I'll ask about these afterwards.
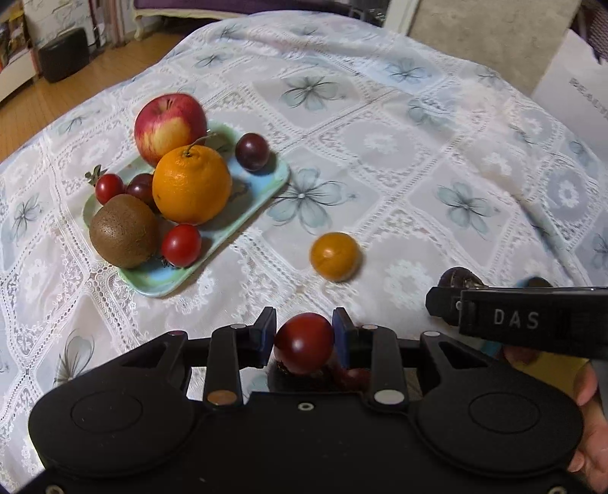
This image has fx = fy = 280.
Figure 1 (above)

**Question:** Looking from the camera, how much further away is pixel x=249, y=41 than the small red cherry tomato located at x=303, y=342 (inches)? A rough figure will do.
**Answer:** Along the optical axis, pixel x=249, y=41 is offset behind the small red cherry tomato located at x=303, y=342 by 14 in.

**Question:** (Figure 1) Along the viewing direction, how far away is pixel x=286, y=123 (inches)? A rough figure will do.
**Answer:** The camera sees pixel x=286, y=123 at a depth of 12 in.

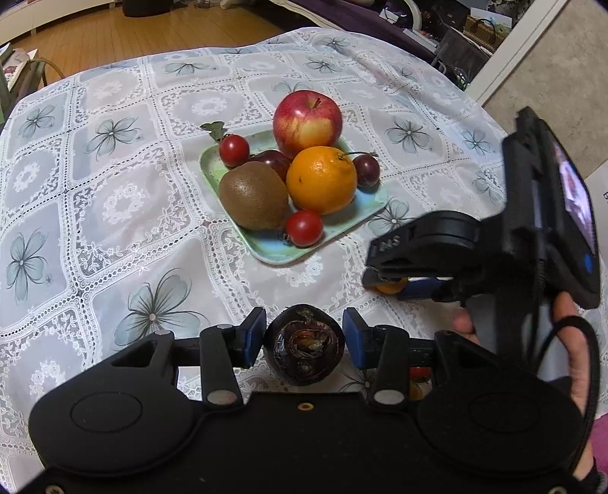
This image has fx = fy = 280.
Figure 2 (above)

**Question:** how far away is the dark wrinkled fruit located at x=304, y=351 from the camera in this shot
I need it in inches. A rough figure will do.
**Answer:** Relative to the camera, the dark wrinkled fruit located at x=304, y=351 sits at a depth of 5 in.

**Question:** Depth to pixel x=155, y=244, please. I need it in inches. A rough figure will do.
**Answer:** In camera coordinates, pixel x=155, y=244 has a depth of 8 in.

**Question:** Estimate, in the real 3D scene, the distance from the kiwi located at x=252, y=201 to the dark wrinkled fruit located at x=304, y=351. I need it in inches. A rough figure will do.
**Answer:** From the kiwi located at x=252, y=201 to the dark wrinkled fruit located at x=304, y=351 it is 5 in.

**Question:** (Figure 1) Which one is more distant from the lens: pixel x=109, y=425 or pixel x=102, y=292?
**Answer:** Seen from the camera, of pixel x=109, y=425 and pixel x=102, y=292 the further one is pixel x=102, y=292.

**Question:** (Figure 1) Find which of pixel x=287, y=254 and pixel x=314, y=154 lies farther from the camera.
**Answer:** As for pixel x=287, y=254 and pixel x=314, y=154, the farther away is pixel x=314, y=154.

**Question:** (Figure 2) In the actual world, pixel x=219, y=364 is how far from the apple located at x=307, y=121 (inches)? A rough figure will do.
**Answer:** Pixel x=219, y=364 and the apple located at x=307, y=121 sit about 9 in from each other.

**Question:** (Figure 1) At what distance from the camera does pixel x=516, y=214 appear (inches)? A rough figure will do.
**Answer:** The range from the camera to pixel x=516, y=214 is 11 in.

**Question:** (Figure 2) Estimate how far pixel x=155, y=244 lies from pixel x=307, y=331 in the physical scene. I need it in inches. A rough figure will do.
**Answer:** The segment joining pixel x=307, y=331 and pixel x=155, y=244 has a length of 6 in.

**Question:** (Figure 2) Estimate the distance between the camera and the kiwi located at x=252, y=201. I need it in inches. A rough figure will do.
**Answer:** Seen from the camera, the kiwi located at x=252, y=201 lies at a depth of 9 in.

